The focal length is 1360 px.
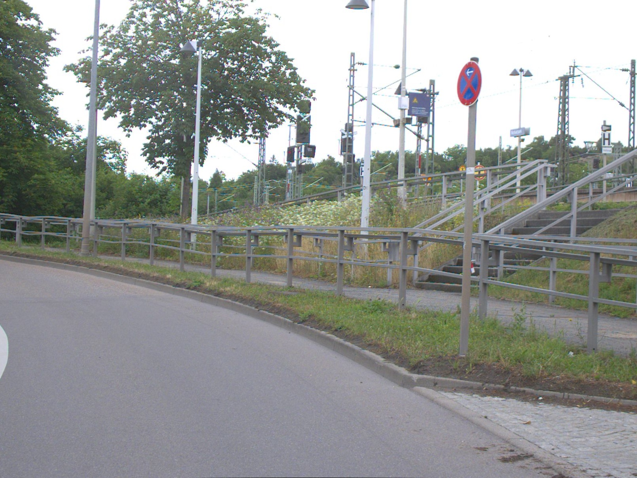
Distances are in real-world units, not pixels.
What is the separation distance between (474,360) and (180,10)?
3265 cm

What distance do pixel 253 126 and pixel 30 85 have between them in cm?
1555

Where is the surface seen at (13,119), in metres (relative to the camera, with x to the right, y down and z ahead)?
(-12.06, -4.68, 53.72)

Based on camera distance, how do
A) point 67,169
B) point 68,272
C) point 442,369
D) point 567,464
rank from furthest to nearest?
point 67,169, point 68,272, point 442,369, point 567,464

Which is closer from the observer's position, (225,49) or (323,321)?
(323,321)

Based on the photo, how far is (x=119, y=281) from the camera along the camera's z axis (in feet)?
93.1

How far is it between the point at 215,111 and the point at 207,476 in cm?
3577

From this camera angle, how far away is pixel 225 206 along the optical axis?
136 feet

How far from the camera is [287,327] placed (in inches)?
713

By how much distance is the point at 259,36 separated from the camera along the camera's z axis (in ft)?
133

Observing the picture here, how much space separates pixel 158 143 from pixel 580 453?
34903mm

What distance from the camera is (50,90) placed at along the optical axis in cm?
5561

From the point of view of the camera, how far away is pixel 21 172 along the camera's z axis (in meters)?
54.3

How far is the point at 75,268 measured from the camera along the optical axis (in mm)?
32600

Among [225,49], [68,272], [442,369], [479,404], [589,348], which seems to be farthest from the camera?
[225,49]

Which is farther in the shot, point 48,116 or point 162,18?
point 48,116

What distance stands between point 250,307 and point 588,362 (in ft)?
29.3

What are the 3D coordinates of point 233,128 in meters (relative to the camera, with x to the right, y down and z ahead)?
(-2.59, -3.36, 41.61)

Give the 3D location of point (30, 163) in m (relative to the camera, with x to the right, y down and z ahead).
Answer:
(-11.34, -2.93, 53.68)

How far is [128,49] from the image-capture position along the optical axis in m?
41.4

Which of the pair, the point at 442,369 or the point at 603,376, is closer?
the point at 603,376

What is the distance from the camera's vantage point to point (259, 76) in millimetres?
41581

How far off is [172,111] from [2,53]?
38.1 feet
